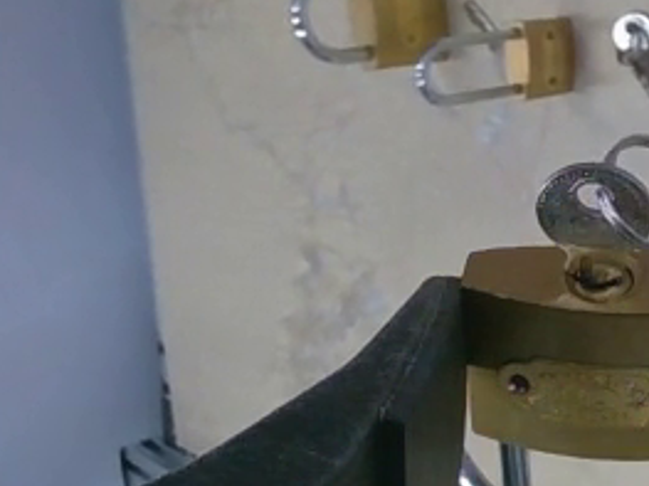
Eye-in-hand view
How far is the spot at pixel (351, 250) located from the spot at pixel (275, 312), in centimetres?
approximately 9.3 cm
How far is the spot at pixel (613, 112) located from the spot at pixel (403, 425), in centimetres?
approximately 32.4 cm
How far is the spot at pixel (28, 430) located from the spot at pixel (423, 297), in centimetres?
approximately 69.8 cm
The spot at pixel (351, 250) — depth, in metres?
approximately 0.562 m
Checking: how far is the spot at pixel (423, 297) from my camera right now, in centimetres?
approximately 13.5 cm
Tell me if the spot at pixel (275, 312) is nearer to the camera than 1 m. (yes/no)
yes
